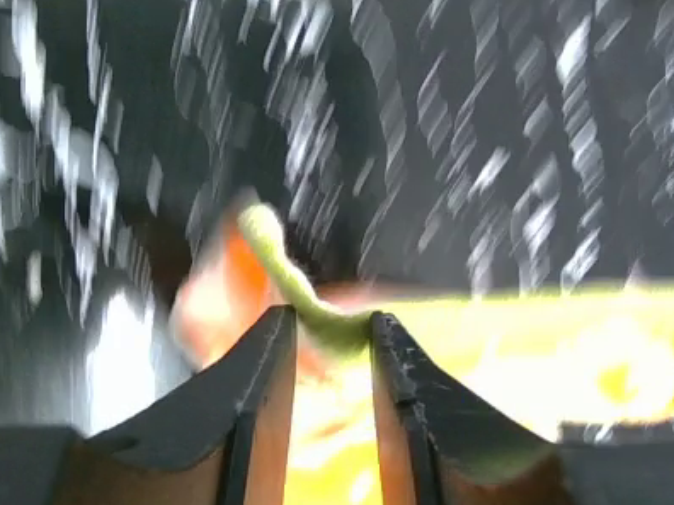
the surface at (x=395, y=175) camera distance: 0.343 m
distance camera to the surface at (x=443, y=245): 0.358 m
the surface at (x=662, y=199) observed depth: 0.448 m
